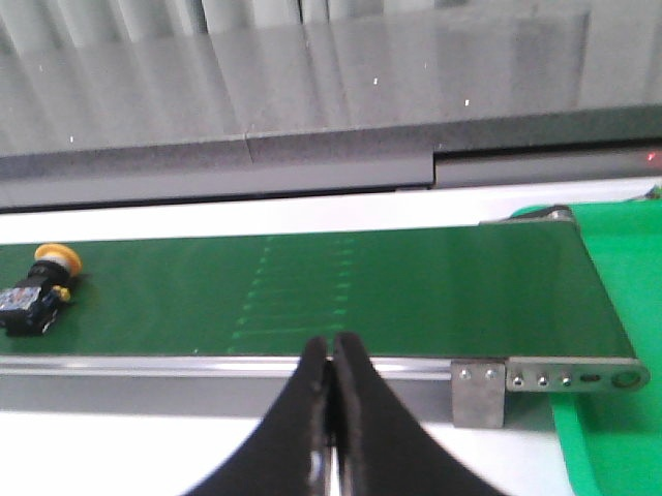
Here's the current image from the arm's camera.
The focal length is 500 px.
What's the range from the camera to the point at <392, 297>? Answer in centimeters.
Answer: 37.0 cm.
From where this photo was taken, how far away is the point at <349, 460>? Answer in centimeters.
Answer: 7.5 cm.
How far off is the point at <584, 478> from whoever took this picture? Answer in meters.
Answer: 0.281 m.
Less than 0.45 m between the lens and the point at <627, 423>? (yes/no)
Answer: Yes.
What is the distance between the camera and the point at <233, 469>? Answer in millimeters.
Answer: 67 mm.
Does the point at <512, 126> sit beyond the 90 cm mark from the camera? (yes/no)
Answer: No.
